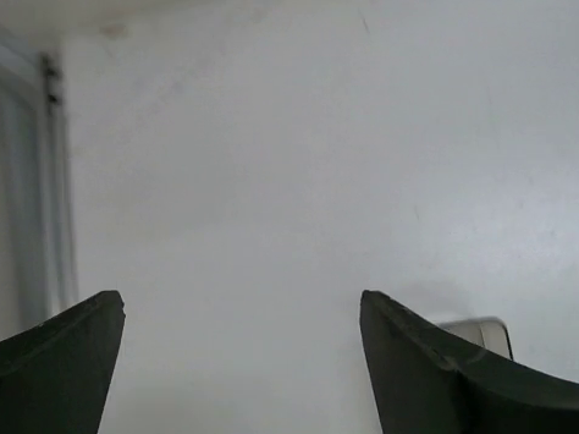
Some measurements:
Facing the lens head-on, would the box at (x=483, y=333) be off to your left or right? left
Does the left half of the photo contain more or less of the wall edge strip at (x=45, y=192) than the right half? more
